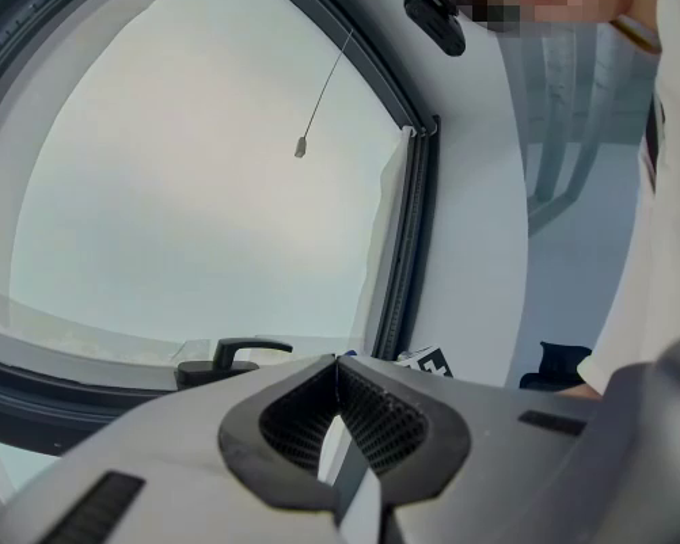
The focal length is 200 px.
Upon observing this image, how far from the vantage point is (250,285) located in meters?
0.305

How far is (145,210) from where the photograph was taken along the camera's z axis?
183mm

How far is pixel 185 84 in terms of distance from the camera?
6.71 inches

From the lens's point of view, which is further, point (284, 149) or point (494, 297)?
point (494, 297)

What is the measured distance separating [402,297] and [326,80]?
554mm

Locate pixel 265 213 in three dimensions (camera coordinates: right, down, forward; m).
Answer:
(-0.119, -0.092, 0.305)

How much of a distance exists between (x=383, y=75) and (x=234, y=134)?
1.372ft

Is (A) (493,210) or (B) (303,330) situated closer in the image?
(B) (303,330)

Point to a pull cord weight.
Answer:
(301, 148)

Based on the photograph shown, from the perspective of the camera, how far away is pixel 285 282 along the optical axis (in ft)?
1.158

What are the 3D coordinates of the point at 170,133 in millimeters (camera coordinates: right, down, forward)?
(-217, -172, 180)

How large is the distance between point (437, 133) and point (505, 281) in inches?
20.84

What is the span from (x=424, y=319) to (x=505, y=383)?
25.3 cm

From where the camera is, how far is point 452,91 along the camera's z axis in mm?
463

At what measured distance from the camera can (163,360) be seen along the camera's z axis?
8.56 inches

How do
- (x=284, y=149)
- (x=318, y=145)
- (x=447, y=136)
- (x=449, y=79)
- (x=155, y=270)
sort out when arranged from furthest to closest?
(x=447, y=136)
(x=449, y=79)
(x=318, y=145)
(x=284, y=149)
(x=155, y=270)

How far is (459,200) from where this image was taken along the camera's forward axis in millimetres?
516

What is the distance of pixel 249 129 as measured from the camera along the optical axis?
0.256 m
